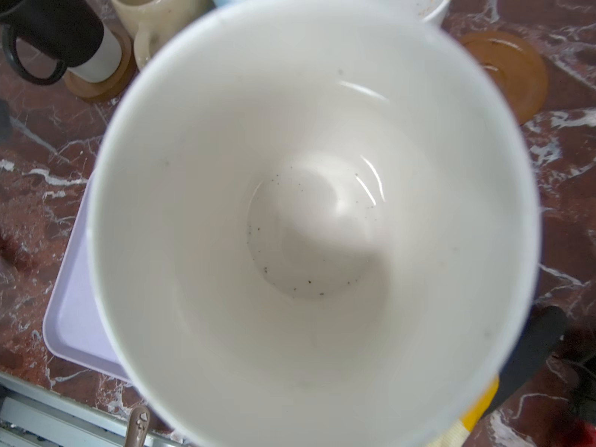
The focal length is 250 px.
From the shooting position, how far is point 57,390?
28.6 cm

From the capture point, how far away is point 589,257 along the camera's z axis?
0.227 meters

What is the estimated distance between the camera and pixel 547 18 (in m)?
0.273

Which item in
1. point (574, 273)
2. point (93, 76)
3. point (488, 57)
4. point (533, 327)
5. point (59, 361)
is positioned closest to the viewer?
point (533, 327)

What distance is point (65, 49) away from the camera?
29.5 centimetres

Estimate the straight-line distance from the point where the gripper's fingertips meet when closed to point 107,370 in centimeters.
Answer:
28.5

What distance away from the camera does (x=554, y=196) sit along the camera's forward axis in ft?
0.789

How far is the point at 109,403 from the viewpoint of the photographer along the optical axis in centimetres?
27.3

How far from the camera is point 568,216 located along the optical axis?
23.6 cm

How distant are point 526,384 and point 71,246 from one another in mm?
490

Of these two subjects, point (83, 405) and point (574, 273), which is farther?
point (83, 405)

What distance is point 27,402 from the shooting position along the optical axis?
0.289 metres

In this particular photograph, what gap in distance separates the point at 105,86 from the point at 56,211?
0.171 m

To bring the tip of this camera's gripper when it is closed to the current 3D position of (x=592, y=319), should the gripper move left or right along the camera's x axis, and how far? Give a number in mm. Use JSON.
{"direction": "right", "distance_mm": 255}

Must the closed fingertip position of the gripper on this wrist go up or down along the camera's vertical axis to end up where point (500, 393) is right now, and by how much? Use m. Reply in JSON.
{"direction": "down", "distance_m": 0.076}

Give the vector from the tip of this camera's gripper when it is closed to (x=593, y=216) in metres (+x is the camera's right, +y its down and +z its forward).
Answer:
(0.272, -0.057, 0.139)

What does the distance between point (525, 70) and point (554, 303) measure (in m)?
0.212

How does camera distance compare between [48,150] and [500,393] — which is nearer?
[500,393]

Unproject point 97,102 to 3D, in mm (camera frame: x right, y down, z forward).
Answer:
(-282, -159, 353)

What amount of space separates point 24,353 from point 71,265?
0.115 m

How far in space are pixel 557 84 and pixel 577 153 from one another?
71 millimetres

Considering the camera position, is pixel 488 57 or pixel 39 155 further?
pixel 39 155

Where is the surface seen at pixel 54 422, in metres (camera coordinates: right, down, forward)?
(-0.275, 0.210, 0.279)

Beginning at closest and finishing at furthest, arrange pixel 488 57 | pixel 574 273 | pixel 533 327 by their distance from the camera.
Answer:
pixel 533 327, pixel 574 273, pixel 488 57

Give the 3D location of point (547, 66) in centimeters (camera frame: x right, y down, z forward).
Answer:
(25.8, -15.2, 26.4)

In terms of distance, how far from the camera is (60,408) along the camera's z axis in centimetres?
28.1
